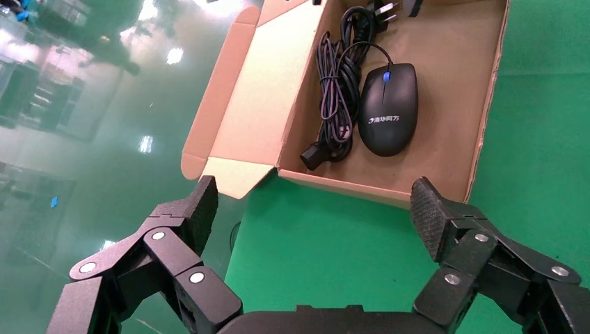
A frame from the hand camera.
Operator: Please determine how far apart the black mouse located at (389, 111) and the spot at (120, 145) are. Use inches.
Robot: 22 inches
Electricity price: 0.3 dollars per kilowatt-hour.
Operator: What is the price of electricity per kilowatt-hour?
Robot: The price of electricity is 0.3 dollars per kilowatt-hour.
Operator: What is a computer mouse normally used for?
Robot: Moving a pointer on a screen
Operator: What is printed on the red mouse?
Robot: The mouse is black, with white lettering.
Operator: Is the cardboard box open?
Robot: Yes, the cardboard box is open.
